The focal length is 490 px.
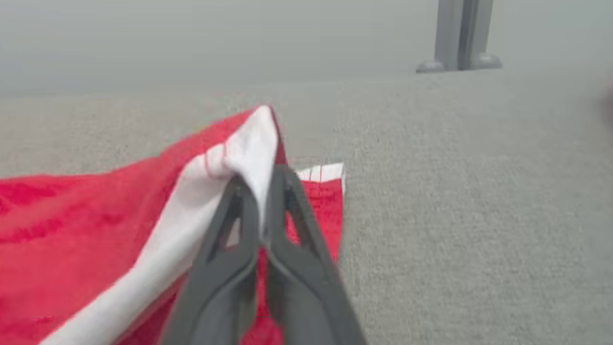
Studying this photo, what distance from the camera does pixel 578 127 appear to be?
31.2 centimetres

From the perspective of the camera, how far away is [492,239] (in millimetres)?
237

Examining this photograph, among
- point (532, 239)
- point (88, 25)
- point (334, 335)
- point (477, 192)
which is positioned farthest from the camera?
point (88, 25)

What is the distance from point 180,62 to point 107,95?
29.7cm

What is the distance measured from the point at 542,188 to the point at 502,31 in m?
0.456

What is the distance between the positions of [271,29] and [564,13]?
0.371 meters

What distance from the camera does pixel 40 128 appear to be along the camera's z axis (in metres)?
0.353

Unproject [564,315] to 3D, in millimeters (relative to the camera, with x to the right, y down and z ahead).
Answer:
(99, 55, 205)

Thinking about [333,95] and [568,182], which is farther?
[333,95]

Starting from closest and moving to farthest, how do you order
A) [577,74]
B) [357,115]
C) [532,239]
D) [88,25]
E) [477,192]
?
[532,239] < [477,192] < [357,115] < [577,74] < [88,25]

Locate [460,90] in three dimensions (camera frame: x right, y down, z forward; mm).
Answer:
(109, -59, 361)

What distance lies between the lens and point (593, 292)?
0.698 ft

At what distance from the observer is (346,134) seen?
0.317m

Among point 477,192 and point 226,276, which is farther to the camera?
point 477,192

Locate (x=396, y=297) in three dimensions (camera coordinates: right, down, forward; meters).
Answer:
(0.036, 0.051, 0.212)

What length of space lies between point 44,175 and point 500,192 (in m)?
0.251

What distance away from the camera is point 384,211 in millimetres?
254

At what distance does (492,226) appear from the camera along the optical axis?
0.244m

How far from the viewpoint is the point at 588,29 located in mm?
650

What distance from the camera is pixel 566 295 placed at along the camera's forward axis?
0.211 m

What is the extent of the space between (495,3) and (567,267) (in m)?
0.500
